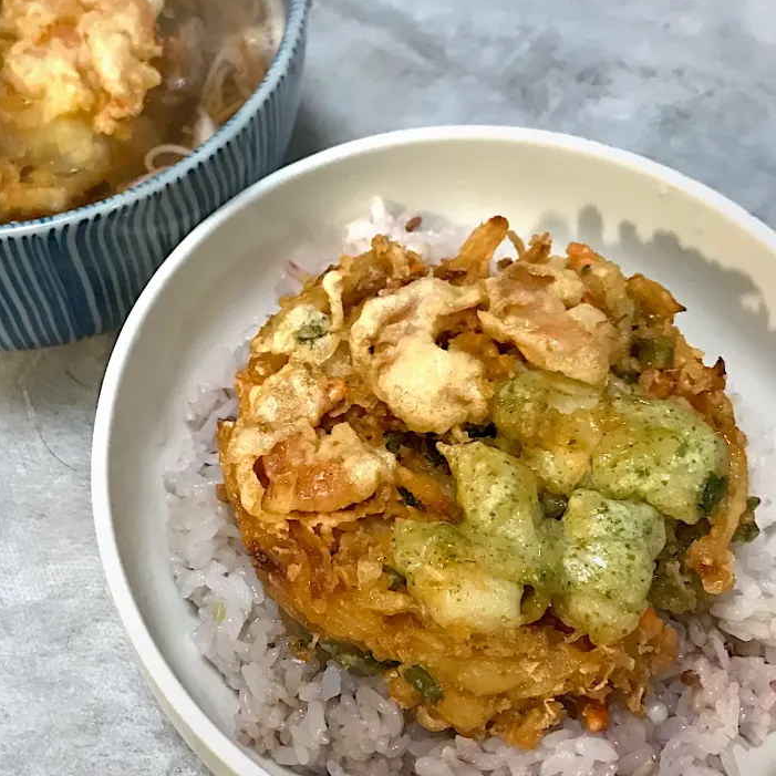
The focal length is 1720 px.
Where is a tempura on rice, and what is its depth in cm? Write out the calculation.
Pixel: (488, 479)
Edge pixels: (254, 347), (705, 603)
Apparent size = √((705 − 254)² + (603 − 347)²) = 519 px
Actual size ≈ 10.5 cm
Depth = focal length × actual size / apparent size = 1720 × 10.5 / 519 = 34.8 cm
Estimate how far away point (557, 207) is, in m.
0.423
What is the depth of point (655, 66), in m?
0.502
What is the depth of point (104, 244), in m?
0.379
